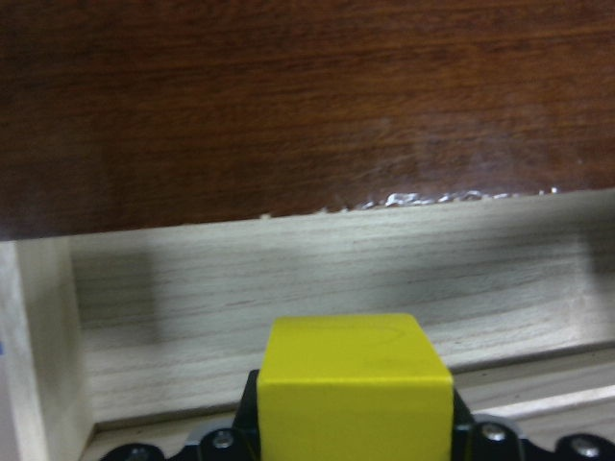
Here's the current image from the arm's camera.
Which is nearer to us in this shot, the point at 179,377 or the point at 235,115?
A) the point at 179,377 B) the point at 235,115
B) the point at 235,115
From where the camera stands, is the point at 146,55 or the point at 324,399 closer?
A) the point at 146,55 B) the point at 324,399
B) the point at 324,399
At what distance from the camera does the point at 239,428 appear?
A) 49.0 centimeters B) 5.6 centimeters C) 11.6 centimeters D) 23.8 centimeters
C) 11.6 centimeters
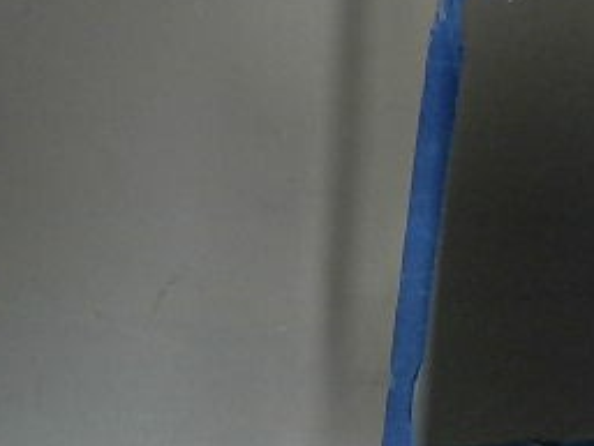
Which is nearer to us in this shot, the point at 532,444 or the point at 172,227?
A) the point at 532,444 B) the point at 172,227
B) the point at 172,227
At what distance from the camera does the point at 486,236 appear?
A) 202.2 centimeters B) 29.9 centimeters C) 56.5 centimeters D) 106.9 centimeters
B) 29.9 centimeters
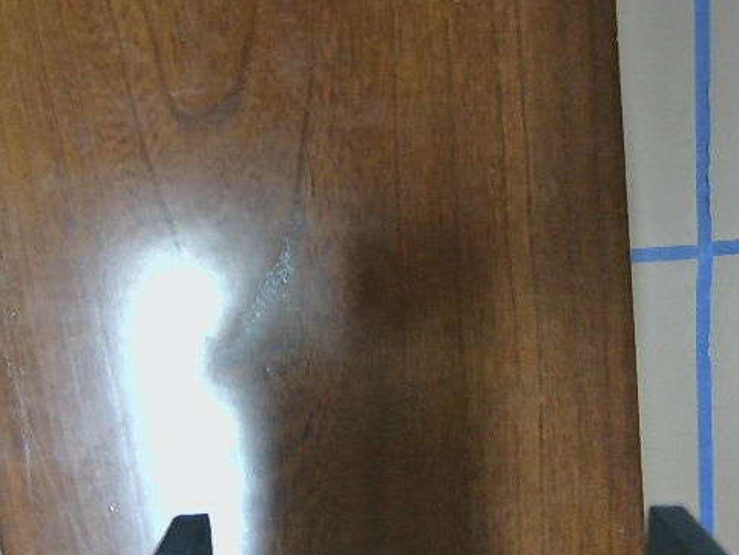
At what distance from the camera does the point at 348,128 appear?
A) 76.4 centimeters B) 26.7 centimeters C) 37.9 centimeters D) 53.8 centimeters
B) 26.7 centimeters
